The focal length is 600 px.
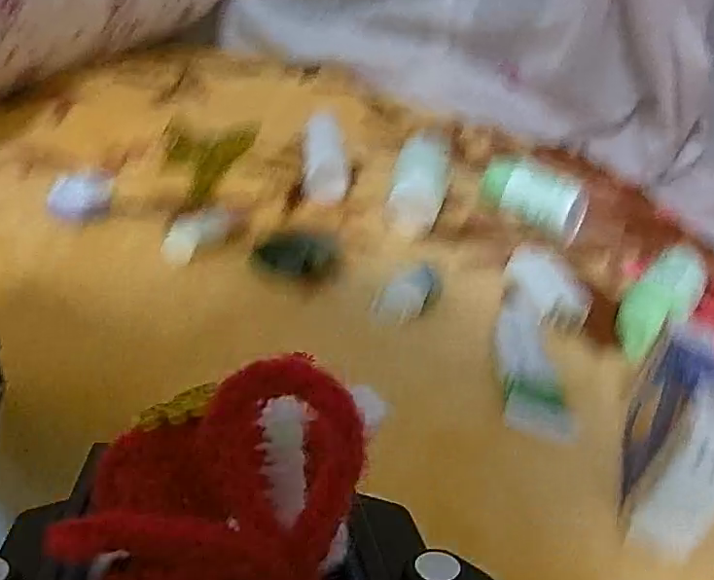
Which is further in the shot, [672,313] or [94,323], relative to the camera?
[672,313]

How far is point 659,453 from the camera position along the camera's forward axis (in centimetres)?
19.4

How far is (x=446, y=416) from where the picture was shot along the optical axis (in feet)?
0.742

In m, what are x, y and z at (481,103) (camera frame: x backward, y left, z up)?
(-0.674, -0.154, 0.216)

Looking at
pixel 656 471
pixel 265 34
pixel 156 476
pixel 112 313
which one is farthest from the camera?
pixel 265 34

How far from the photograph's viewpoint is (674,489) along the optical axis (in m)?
0.179

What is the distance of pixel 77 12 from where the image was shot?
47.9cm

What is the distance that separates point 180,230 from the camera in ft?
0.995

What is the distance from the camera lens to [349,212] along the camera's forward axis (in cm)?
42.6

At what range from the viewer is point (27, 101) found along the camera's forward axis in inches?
19.40

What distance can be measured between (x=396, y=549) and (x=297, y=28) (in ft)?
2.482

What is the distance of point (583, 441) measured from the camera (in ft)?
0.774

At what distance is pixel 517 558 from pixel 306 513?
125 mm

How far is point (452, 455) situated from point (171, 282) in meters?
0.153

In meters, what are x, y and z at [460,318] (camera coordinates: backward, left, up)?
(-0.347, -0.061, -0.016)

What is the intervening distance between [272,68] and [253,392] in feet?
2.307

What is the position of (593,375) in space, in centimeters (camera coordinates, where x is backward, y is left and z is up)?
(-33.2, -14.2, -4.7)

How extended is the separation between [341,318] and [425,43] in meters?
0.527

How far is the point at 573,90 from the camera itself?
63.3 cm

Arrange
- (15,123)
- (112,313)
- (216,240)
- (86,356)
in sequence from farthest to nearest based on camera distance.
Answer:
(15,123) > (216,240) > (112,313) > (86,356)

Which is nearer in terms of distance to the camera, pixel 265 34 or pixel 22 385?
pixel 22 385

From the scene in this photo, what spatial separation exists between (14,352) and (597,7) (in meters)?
0.637

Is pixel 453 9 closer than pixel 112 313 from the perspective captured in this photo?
No
